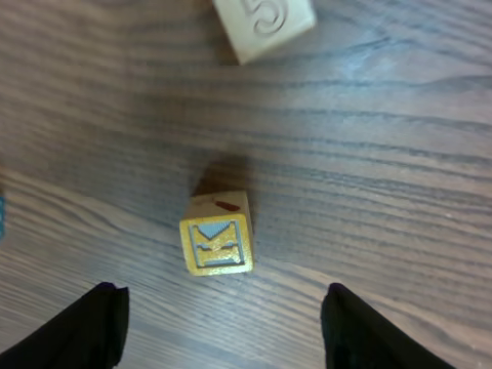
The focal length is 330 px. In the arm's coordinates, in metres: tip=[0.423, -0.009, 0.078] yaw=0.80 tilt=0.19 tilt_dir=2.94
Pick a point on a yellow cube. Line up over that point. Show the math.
Yellow cube: at (215, 223)
Where the gripper would land: (223, 226)
Error right in the picture ≈ -0.004 m
Error up in the picture ≈ 0.001 m
Picture right, in the arm's axes = (cos(yaw), sin(yaw)) = (cos(0.80), sin(0.80)) = (0.697, 0.717)
Picture up, in the arm's axes = (-sin(yaw), cos(yaw)) = (-0.717, 0.697)
Move = error right × picture right + error up × picture up = -0.004 × (0.697, 0.717) + 0.001 × (-0.717, 0.697) = (-0.004, -0.002) m
Target = tip + move = (0.423, -0.009) + (-0.004, -0.002) = (0.419, -0.011) m
Distance to move = √((-0.004)² + (-0.002)²) = 0.004 m
Lined up before the move (within 0.02 m)? 0.004 < 0.02, so yes
